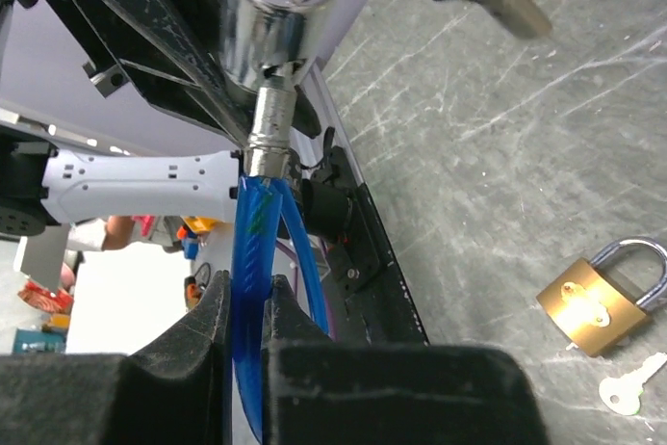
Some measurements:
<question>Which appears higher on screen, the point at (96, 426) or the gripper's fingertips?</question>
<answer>the gripper's fingertips</answer>
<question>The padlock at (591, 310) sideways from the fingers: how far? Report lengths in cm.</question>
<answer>right: 19.8</answer>
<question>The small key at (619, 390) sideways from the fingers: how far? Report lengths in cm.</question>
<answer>right: 20.8</answer>
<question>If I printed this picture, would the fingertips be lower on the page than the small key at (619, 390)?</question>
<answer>no</answer>
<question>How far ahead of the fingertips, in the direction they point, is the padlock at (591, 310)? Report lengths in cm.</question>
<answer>4.2</answer>
